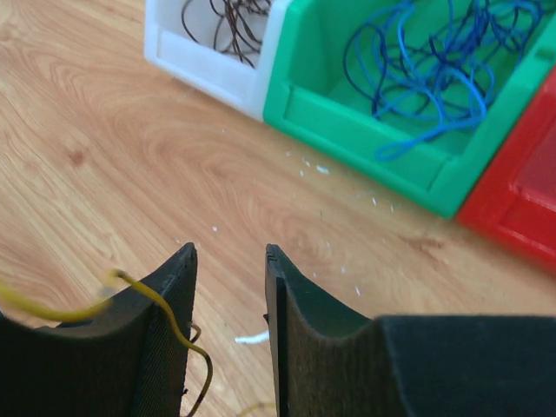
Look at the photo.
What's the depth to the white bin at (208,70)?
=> 0.247 meters
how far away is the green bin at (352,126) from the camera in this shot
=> 0.201 meters
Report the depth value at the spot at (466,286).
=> 0.199 meters
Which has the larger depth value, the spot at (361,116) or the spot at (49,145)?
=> the spot at (49,145)
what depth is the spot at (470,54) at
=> 0.226 meters
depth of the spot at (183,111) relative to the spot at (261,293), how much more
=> 0.071 meters
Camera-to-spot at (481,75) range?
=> 0.235 meters
